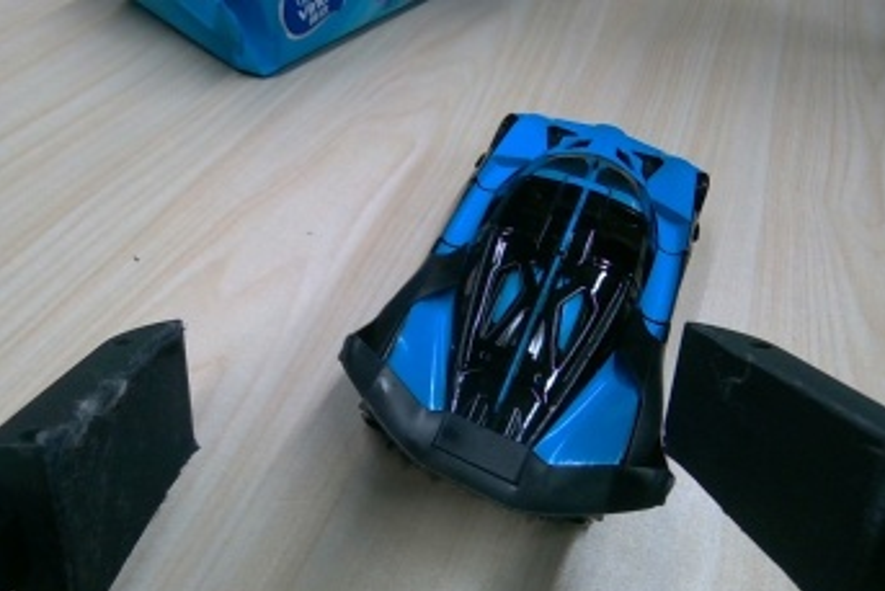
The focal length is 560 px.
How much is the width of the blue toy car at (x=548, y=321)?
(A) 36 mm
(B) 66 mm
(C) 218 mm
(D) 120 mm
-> B
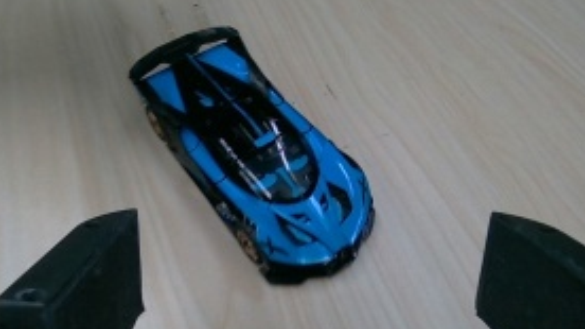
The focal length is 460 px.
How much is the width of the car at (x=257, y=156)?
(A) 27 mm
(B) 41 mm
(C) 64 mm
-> C
